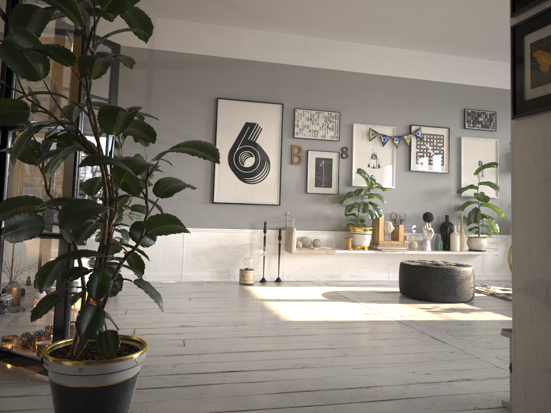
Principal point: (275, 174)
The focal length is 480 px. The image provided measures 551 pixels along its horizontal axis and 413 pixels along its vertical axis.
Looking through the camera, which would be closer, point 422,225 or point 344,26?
point 344,26

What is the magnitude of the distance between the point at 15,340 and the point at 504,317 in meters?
3.56

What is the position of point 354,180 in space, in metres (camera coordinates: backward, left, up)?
(-5.94, -0.98, -0.08)

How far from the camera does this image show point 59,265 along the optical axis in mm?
1876

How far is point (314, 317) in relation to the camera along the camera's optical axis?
3713 mm

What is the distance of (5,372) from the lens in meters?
2.28

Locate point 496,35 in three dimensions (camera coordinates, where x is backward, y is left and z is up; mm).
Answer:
(-5702, -2645, 1656)

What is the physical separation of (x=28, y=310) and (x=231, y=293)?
2506mm

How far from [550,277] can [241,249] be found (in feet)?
12.4

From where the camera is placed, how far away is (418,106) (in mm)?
6268

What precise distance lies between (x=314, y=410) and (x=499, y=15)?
473cm

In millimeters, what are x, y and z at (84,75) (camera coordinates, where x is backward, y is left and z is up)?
(-1779, 713, 370)

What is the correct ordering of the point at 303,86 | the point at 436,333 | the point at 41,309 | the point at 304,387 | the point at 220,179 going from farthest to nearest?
the point at 303,86
the point at 220,179
the point at 436,333
the point at 304,387
the point at 41,309

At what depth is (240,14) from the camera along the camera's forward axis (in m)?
5.32

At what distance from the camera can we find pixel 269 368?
2.47 meters

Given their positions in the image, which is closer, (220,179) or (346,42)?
(220,179)

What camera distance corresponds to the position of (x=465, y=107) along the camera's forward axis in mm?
6450

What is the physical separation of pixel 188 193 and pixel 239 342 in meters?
2.74

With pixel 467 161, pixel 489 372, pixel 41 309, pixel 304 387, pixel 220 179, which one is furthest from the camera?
pixel 467 161

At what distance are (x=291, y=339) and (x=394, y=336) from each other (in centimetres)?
71

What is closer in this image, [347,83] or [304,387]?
[304,387]

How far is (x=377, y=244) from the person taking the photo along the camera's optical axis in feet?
18.7

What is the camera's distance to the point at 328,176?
5859 millimetres
